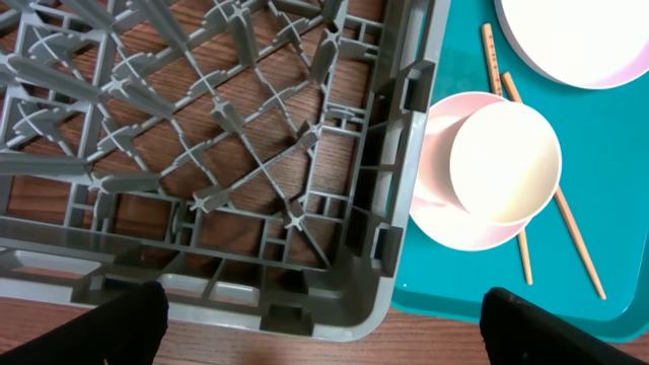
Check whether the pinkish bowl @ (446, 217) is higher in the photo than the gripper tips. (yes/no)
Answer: Yes
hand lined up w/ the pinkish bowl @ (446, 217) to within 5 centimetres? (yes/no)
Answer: No
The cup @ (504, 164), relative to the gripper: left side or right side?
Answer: Right
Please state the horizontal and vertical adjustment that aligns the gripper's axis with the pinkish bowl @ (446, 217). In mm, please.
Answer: 94 millimetres right, 64 millimetres down
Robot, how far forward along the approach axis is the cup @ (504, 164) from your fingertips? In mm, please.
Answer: Around 123 millimetres
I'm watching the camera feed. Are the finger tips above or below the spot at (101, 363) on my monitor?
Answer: Above
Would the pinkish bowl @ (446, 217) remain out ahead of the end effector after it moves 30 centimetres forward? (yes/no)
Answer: No
